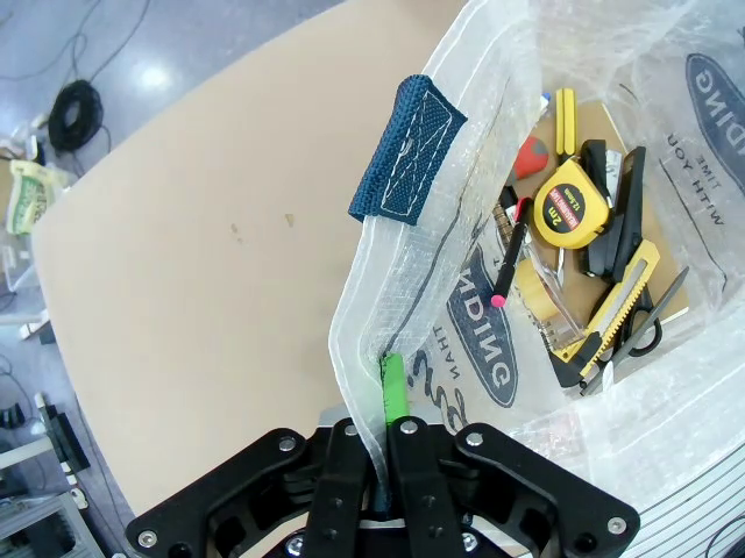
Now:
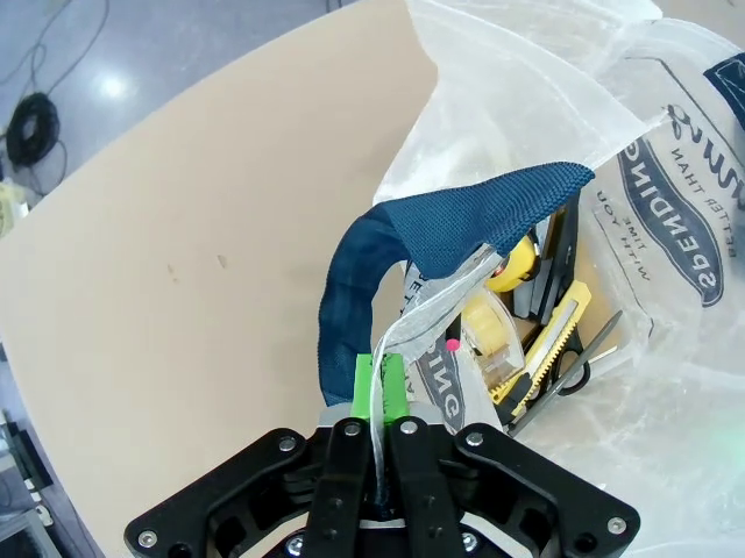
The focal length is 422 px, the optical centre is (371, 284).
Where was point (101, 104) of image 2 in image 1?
[145, 90]
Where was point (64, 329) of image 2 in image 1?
[115, 292]
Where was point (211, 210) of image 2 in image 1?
[276, 166]
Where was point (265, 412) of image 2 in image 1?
[329, 372]
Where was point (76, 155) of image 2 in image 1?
[120, 139]
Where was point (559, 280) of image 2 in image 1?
[631, 235]
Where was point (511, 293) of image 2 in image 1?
[586, 249]
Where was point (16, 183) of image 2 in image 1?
[60, 168]
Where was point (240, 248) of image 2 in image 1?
[306, 203]
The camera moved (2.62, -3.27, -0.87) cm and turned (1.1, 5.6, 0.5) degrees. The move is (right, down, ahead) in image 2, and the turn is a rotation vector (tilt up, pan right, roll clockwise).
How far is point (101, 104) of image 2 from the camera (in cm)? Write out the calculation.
Same point in image 1: (145, 90)
Lens distortion: too large to triangulate
Estimated depth ≈ 135.0 cm
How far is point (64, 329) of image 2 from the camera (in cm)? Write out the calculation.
Same point in image 1: (115, 292)
Lens distortion: too large to triangulate
Estimated depth ≈ 40.1 cm
